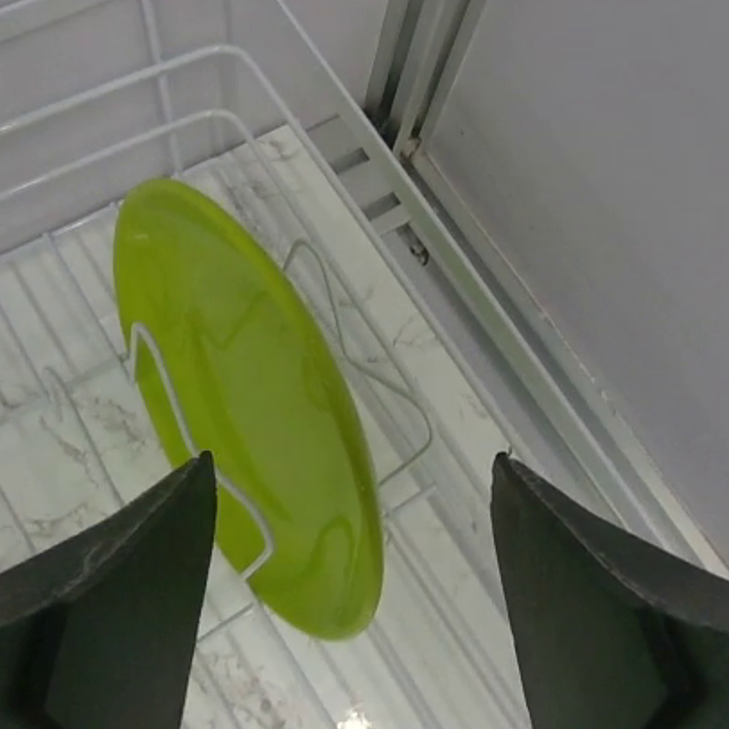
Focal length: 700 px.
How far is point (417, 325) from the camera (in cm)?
32.8
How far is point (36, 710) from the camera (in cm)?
6.8
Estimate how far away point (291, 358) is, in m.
0.170
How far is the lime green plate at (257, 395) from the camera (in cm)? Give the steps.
Physical size ≈ 14.0 cm
Edge pixels: (140, 186), (362, 629)
Apparent size = sqrt((362 - 140)^2 + (629 - 186)^2) = 496 px
Depth = focal length * physical size / apparent size = 700 * 14.0 / 496 = 19.8 cm
